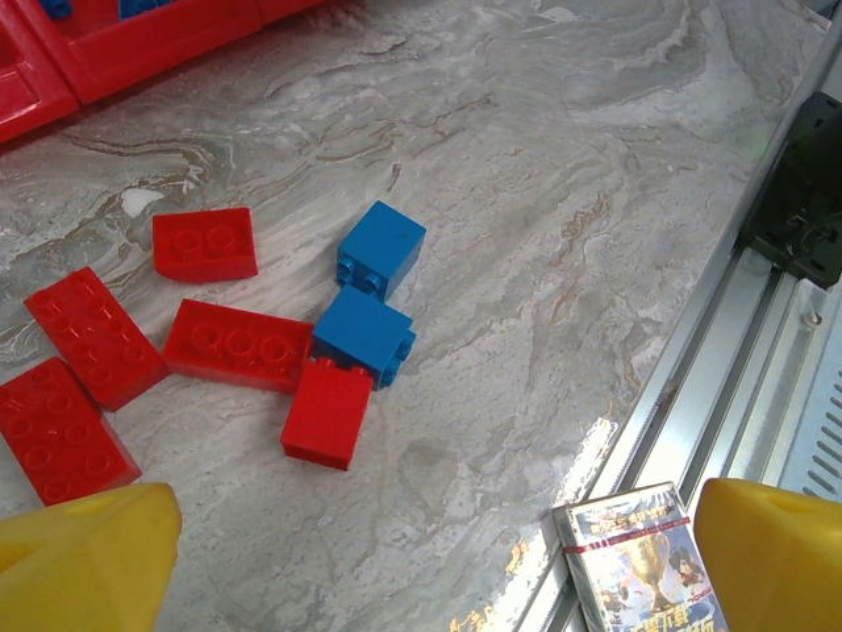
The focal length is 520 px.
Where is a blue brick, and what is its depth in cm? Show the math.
Pixel: (361, 332)
Endpoints: (324, 315), (404, 358)
Apparent size = √((404 - 324)² + (358 - 315)²) = 91 px
Actual size ≈ 4.5 cm
Depth = focal length · actual size / apparent size = 520 · 4.5 / 91 = 25.7 cm
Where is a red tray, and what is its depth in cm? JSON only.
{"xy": [36, 98], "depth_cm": 26.6}
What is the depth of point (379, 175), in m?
0.33
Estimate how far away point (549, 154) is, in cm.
36.2
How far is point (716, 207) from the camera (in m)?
0.37
